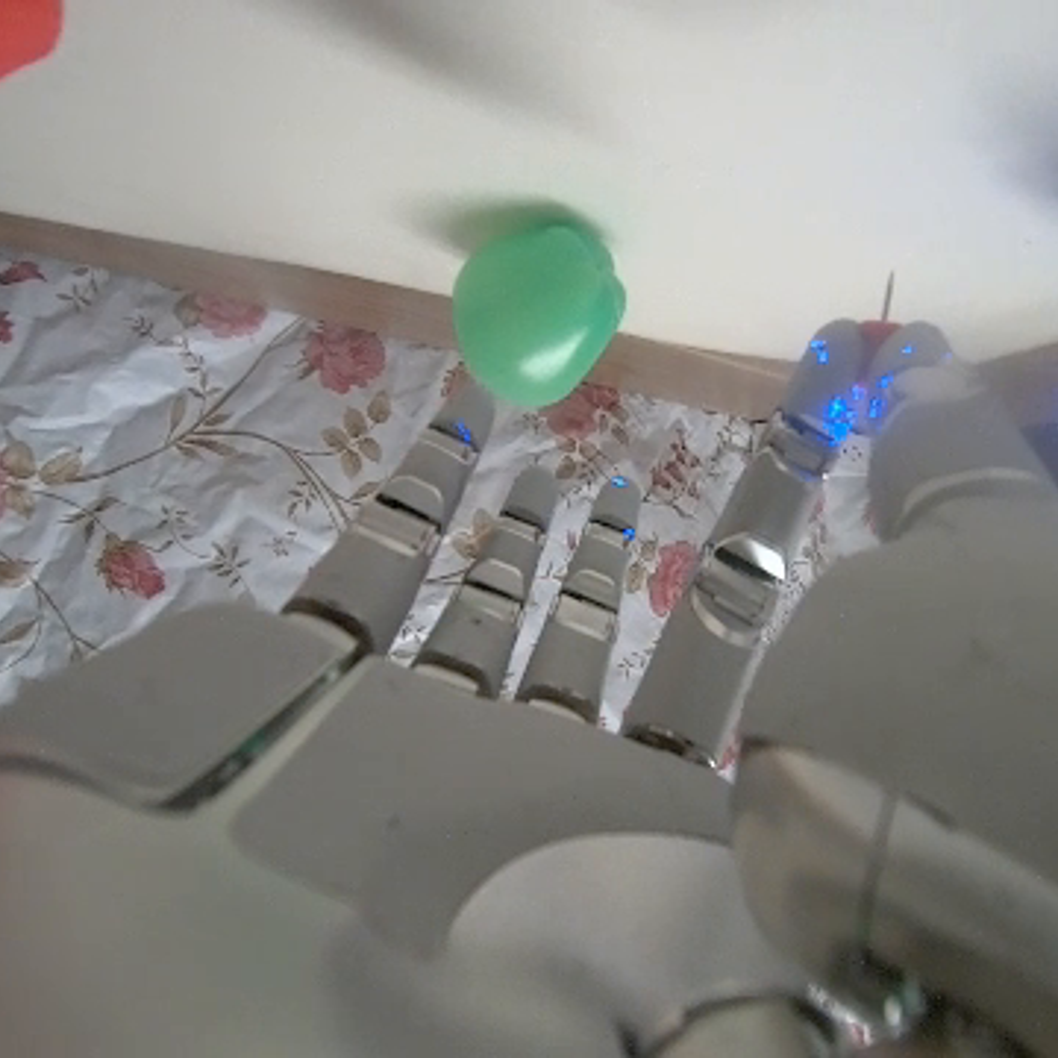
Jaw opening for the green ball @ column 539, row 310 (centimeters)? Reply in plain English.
In reality, the green ball @ column 539, row 310 is 7.2 cm wide.

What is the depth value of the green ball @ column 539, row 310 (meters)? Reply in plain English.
The green ball @ column 539, row 310 is at a depth of 0.273 m.

